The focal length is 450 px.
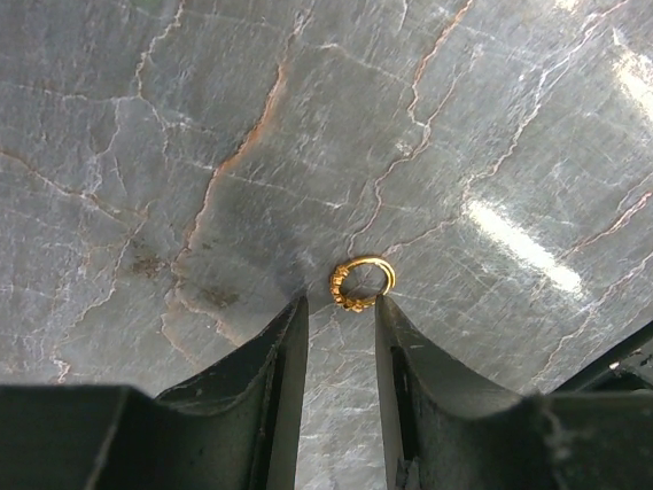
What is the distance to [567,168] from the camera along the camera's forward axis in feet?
0.44

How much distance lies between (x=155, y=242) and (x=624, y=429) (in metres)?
0.12

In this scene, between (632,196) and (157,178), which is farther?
(632,196)

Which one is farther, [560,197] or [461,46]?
[560,197]

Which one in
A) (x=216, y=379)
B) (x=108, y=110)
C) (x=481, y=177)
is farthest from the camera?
(x=481, y=177)

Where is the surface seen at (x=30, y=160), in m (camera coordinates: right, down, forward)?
(-0.073, -0.021, 0.114)

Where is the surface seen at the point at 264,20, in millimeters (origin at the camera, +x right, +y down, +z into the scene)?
(-14, -50, 101)

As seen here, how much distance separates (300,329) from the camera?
4.92 inches

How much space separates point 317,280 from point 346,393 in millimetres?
64

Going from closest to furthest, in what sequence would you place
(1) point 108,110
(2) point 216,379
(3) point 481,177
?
(2) point 216,379, (1) point 108,110, (3) point 481,177

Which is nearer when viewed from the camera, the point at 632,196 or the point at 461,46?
the point at 461,46

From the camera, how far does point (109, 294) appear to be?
14.2cm

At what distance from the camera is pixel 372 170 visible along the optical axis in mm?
127

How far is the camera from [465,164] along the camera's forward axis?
5.10 inches

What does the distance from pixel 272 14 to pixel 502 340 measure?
14.6cm

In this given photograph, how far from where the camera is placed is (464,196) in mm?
136

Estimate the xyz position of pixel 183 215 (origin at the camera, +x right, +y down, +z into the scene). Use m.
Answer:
(-0.040, -0.008, 0.128)

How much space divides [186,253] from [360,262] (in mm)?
54

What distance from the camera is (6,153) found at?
0.368ft

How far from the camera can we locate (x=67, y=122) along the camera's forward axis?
109 millimetres

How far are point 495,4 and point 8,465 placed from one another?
0.393 feet

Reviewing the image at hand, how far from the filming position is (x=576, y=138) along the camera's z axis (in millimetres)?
128
